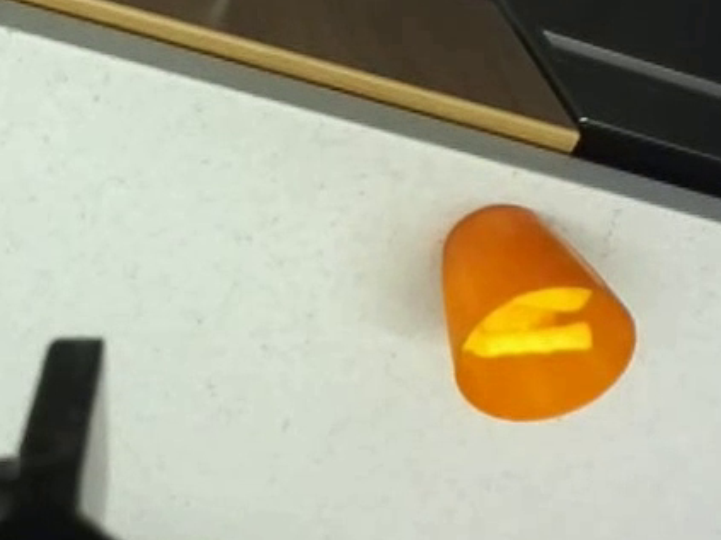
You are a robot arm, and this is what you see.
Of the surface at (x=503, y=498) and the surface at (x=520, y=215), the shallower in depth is the surface at (x=520, y=215).
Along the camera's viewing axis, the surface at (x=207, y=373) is 64.1 cm out.
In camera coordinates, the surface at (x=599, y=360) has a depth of 55.6 cm.
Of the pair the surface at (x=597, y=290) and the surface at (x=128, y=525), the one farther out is the surface at (x=128, y=525).
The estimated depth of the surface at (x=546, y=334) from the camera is 54.6 cm.
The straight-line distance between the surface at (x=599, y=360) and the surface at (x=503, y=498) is 20.6 cm.
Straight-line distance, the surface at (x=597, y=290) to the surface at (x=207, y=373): 20.6 cm.
